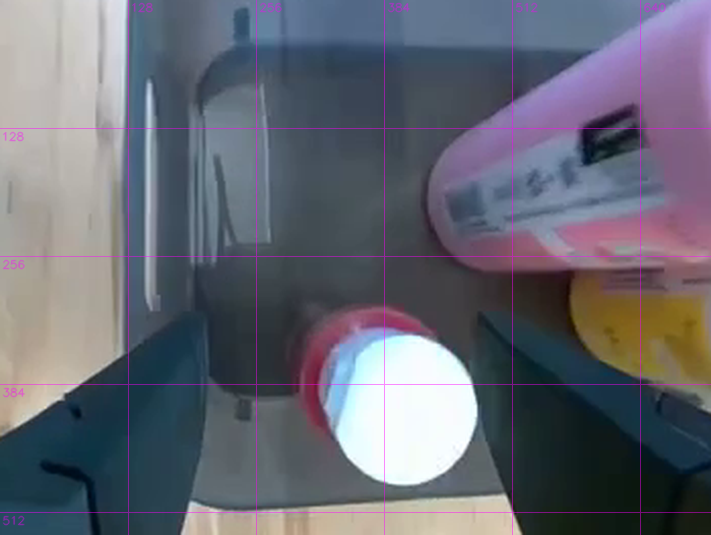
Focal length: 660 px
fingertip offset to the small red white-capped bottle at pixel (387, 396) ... 0.7 centimetres right; 1.5 centimetres down; 0.4 centimetres forward
